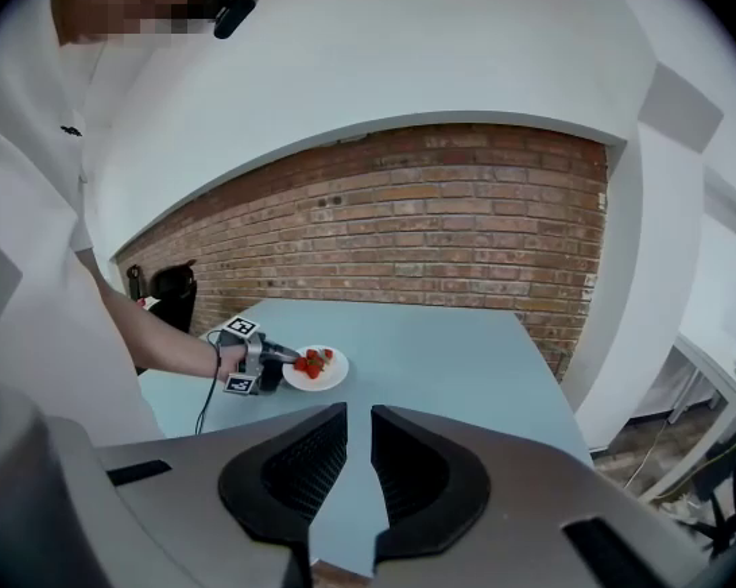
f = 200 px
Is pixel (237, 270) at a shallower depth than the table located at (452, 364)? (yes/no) no
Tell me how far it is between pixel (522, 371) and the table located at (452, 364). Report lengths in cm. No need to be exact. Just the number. 18
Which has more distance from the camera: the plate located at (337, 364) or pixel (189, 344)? plate located at (337, 364)
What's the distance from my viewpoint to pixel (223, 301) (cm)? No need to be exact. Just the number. 123
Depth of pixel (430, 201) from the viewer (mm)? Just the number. 690
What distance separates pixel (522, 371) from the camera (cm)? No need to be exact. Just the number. 42
